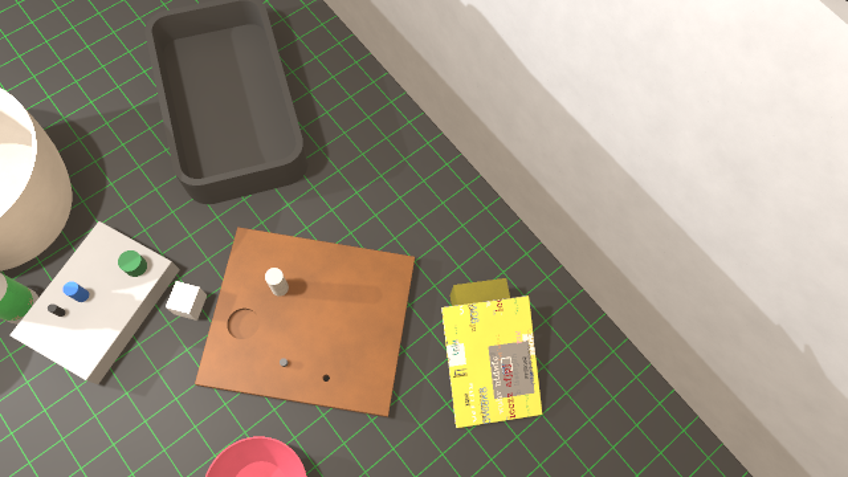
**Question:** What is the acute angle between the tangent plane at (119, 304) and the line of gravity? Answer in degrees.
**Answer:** ~90°

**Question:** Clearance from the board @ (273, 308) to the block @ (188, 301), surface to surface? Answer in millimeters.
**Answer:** ~18 mm

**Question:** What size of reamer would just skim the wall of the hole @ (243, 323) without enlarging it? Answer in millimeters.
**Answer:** ~36 mm

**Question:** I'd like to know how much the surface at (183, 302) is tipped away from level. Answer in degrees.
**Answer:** ~1°

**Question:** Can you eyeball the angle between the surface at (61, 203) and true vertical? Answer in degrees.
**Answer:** ~11°

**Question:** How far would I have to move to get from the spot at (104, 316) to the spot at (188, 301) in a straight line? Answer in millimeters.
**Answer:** ~93 mm

